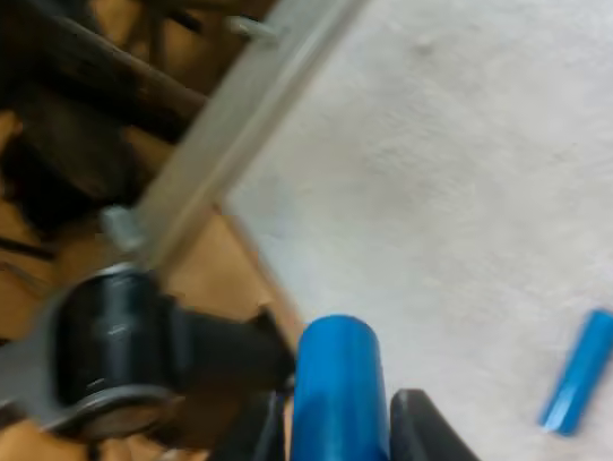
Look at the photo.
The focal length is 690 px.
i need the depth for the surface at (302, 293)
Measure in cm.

50.9

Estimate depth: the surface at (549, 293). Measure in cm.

38.0

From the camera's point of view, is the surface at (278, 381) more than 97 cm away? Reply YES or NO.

NO.

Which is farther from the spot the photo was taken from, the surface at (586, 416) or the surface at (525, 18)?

surface at (525, 18)

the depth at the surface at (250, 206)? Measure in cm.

58.0

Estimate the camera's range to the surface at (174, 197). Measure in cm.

64.6

